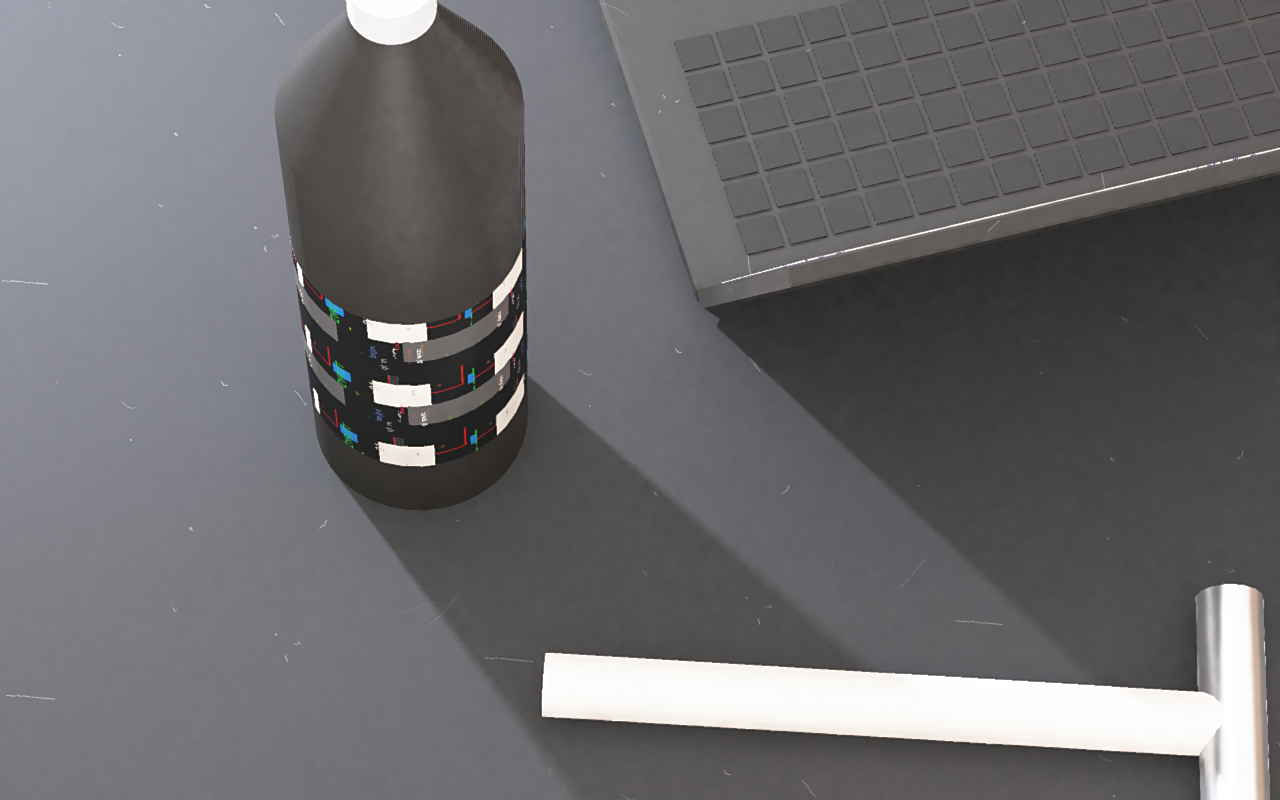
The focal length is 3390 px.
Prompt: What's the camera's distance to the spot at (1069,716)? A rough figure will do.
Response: 4 ft

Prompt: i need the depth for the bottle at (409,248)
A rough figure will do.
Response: 4 ft

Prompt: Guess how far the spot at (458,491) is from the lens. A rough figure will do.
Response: 4 ft

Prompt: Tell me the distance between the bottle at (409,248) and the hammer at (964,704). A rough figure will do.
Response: 1 ft

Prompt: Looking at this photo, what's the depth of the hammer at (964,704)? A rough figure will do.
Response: 4 ft

